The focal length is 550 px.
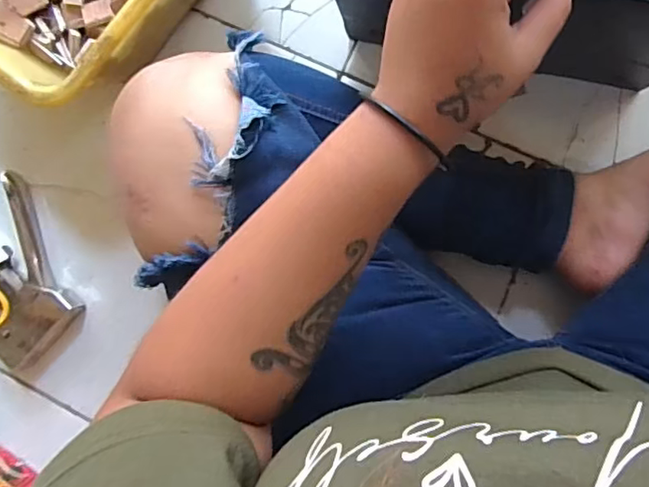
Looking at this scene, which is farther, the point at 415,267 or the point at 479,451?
the point at 415,267

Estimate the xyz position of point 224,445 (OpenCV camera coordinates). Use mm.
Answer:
(-39, 80, 257)

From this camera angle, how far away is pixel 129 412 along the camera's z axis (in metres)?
0.278

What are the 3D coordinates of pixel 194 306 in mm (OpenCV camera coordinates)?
(-61, 27, 291)

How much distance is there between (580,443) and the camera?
20.2cm

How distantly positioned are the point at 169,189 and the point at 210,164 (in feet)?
0.132

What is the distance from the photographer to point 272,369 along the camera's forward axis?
0.290 metres

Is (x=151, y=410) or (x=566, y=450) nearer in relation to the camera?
(x=566, y=450)

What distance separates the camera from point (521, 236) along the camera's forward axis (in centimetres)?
44.7

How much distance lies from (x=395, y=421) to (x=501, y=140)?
34.9 centimetres

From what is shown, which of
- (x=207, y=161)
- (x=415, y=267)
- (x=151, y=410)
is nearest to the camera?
(x=151, y=410)

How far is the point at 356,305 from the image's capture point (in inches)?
14.67

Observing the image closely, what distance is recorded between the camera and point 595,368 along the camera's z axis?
321mm

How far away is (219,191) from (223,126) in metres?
0.045

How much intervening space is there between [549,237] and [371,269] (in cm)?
16.2

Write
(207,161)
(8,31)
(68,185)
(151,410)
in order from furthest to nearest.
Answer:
(68,185) → (8,31) → (207,161) → (151,410)

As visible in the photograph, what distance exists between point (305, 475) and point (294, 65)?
0.982ft

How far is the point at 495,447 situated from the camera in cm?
20.6

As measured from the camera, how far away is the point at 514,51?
0.237 m

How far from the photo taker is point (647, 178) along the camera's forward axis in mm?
427

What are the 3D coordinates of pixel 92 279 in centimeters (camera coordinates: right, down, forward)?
(-22.3, 2.8, 59.2)

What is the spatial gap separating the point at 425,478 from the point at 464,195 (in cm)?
27.2

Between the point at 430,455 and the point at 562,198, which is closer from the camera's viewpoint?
the point at 430,455
